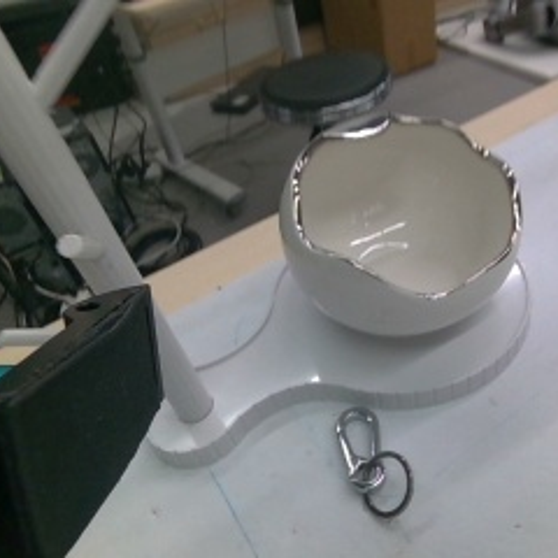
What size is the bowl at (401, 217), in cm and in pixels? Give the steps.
True span: about 12.9 cm
Opposite edges: (280, 225), (519, 225)
Span in the image = 519 - 280 = 239 px
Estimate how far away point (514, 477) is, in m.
0.246
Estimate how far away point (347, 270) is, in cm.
24.1
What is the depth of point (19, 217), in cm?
125.6
